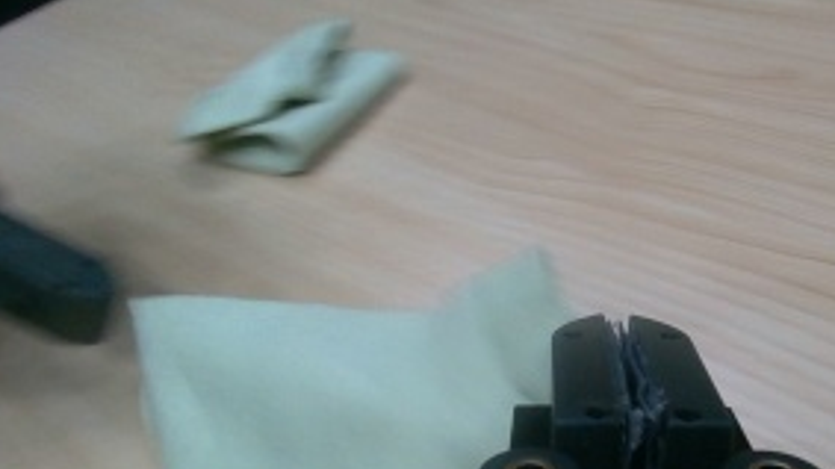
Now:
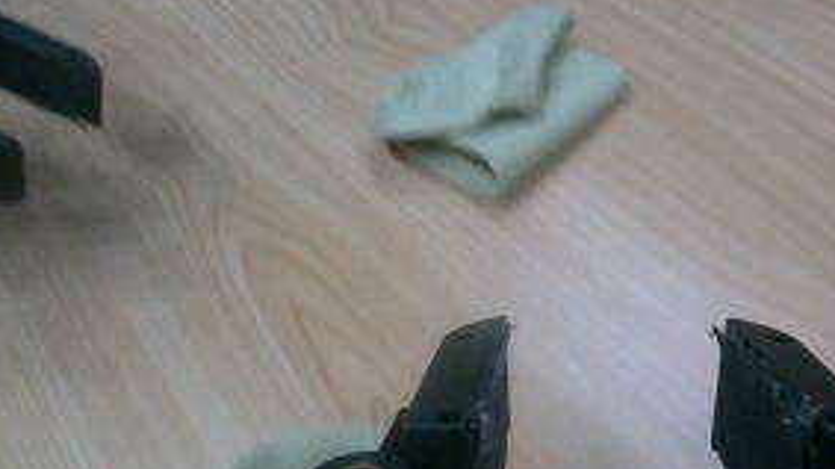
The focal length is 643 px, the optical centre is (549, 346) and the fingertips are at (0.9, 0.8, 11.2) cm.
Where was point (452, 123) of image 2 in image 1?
[241, 117]
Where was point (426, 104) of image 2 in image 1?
[217, 109]
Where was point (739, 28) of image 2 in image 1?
[495, 15]
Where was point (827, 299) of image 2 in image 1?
[572, 176]
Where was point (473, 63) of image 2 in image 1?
[258, 72]
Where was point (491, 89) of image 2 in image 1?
[274, 84]
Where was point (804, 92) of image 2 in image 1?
[548, 47]
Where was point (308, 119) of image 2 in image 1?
[124, 155]
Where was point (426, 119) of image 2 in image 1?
[217, 119]
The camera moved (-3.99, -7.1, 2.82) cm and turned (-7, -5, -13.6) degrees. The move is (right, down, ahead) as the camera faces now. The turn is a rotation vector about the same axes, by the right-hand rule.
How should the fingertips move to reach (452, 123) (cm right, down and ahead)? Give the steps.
Same point in image 1: (241, 117)
Lens distortion: small
With the camera's turn undone = (241, 117) rotated by (7, 5, 13.6) degrees = (364, -28)
Disparity in y = -28 - 123 = -151 px
Pixels from centre = -28 - 346 = -374 px
Depth = (focal length * move down - pixels from centre * move ahead) / disparity = (643 * (-7.1) - (-374) * 2.82) / (-151) = (-4565.3 - (-1054.68)) / (-151) = -3510.62 / (-151) = 23.2 cm
Right of the camera = (x - centre x) * depth / focal length = (452 - 549) * 23.2 / 643 = -3.5 cm
Down from the camera = (y - centre y) * depth / focal length = (123 - 346) * 23.2 / 643 = -8.0 cm
Offset = (right, down, depth) - fingertips = (-3.5, -8.0, 23.2) - (0.9, 0.8, 11.2) = (-4.4, -8.8, 12.0) cm
Between the fingers? no
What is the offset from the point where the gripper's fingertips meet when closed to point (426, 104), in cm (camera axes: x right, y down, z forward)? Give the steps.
Same point in image 1: (217, 109)
Lens distortion: small
With the camera's turn undone = (217, 109) rotated by (7, 5, 13.6) degrees = (342, -42)
Disparity in y = -42 - 104 = -146 px
Pixels from centre = -42 - 346 = -388 px
Depth = (focal length * move down - pixels from centre * move ahead) / disparity = (643 * (-7.1) - (-388) * 2.82) / (-146) = (-4565.3 - (-1094.16)) / (-146) = -3471.14 / (-146) = 23.8 cm
Right of the camera = (x - centre x) * depth / focal length = (426 - 549) * 23.8 / 643 = -4.6 cm
Down from the camera = (y - centre y) * depth / focal length = (104 - 346) * 23.8 / 643 = -9.0 cm
Offset = (right, down, depth) - fingertips = (-4.6, -9.0, 23.8) - (0.9, 0.8, 11.2) = (-5.5, -9.8, 12.6) cm
Between the fingers? no
